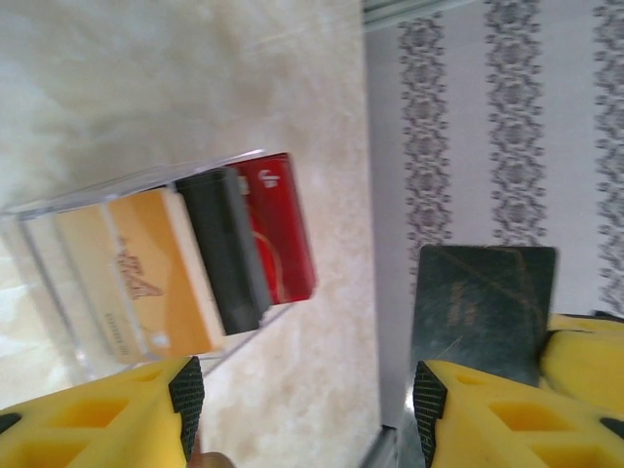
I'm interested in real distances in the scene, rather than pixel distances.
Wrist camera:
Q: Find the distance between pixel x=121, y=147 and pixel x=164, y=90. Round it.
A: 5 cm.
Q: Find the distance between pixel x=104, y=405 and pixel x=555, y=398. Round it.
A: 8 cm.
Q: Find the distance between pixel x=71, y=341 and pixel x=123, y=319. Round it.
A: 3 cm.
